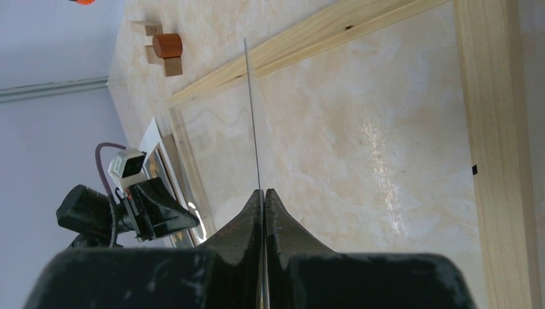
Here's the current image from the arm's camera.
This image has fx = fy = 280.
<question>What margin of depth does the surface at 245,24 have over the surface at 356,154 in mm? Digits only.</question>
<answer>53</answer>
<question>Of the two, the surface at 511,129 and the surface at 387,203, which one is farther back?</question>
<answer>surface at 387,203</answer>
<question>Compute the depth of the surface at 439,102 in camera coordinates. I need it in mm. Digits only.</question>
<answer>144</answer>
